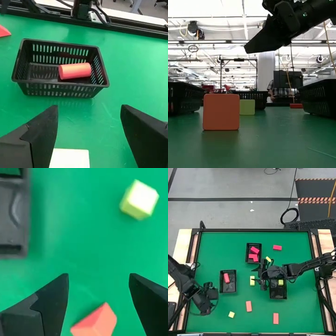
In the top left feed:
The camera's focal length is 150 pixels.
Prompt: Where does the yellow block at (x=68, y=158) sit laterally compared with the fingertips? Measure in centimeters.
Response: 1.8 centimeters left, approximately.

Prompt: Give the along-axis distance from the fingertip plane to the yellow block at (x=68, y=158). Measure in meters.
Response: Approx. 0.042 meters.

